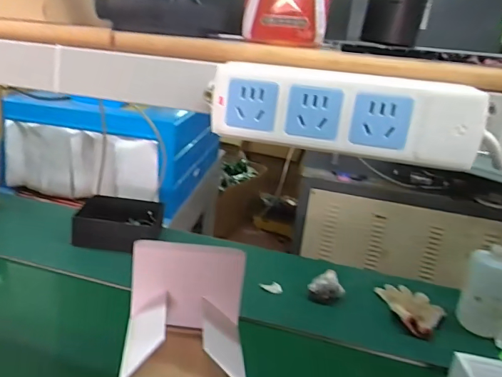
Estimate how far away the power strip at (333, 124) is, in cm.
28.8
